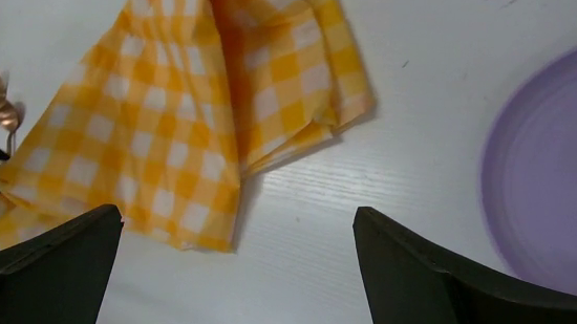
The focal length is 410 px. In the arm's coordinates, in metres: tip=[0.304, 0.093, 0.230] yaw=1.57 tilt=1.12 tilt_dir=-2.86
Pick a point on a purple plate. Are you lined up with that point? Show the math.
Purple plate: at (530, 159)
Where the gripper would land, going straight down: (378, 225)
Gap right in the picture ≈ 0.108 m
Gap up in the picture ≈ 0.044 m
Picture right, in the arm's axes = (cos(yaw), sin(yaw)) = (cos(1.57), sin(1.57)) = (0.001, 1.000)
Picture up, in the arm's axes = (-sin(yaw), cos(yaw)) = (-1.000, 0.001)
Move = gap right × picture right + gap up × picture up = 0.108 × (0.001, 1.000) + 0.044 × (-1.000, 0.001) = (-0.044, 0.108) m
New position = tip + move = (0.304, 0.093) + (-0.044, 0.108) = (0.260, 0.201) m
Length of the move = √((-0.044)² + 0.108²) = 0.117 m
Lined up (within 0.02 m)? 0.117 ≥ 0.02, so no
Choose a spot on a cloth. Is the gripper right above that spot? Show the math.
Cloth: at (166, 137)
Where the gripper would land, going straight down: (378, 225)
Gap right in the picture ≈ -0.215 m
Gap up in the picture ≈ 0.094 m
Picture right, in the arm's axes = (cos(yaw), sin(yaw)) = (cos(1.57), sin(1.57)) = (0.001, 1.000)
Picture up, in the arm's axes = (-sin(yaw), cos(yaw)) = (-1.000, 0.001)
Move = gap right × picture right + gap up × picture up = -0.215 × (0.001, 1.000) + 0.094 × (-1.000, 0.001) = (-0.094, -0.215) m
New position = tip + move = (0.304, 0.093) + (-0.094, -0.215) = (0.210, -0.122) m
Length of the move = √((-0.094)² + (-0.215)²) = 0.235 m
Lined up (within 0.02 m)? 0.235 ≥ 0.02, so no
